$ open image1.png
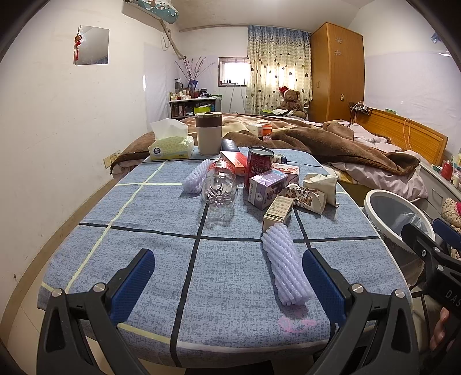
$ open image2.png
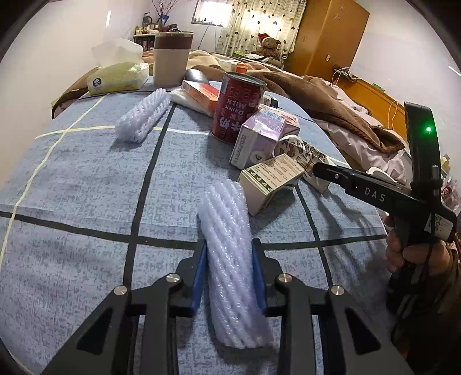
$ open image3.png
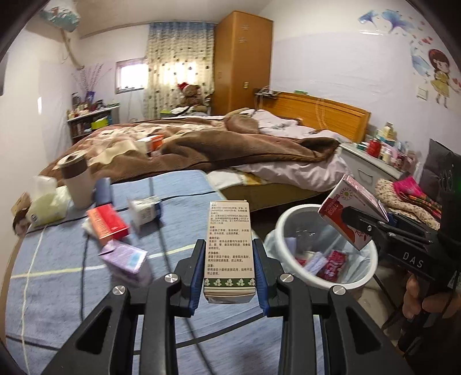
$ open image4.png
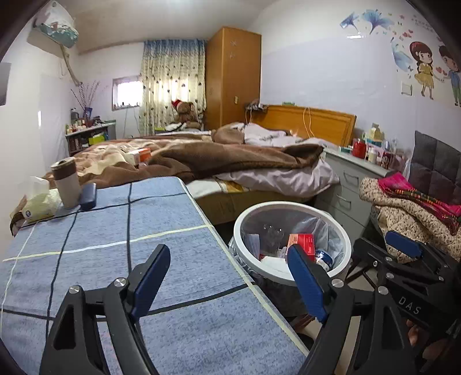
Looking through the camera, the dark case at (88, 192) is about 40.1 centimeters away.
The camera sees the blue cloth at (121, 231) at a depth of 31.0 centimeters.
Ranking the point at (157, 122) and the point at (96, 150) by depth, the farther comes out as the point at (157, 122).
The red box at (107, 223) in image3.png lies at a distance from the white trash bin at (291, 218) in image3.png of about 38.2 centimeters.
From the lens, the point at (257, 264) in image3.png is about 9.3 centimeters away.
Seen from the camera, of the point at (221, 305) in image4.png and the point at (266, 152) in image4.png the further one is the point at (266, 152) in image4.png.
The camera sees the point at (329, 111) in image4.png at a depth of 111.6 centimeters.
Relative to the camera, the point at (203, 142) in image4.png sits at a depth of 83.7 centimeters.
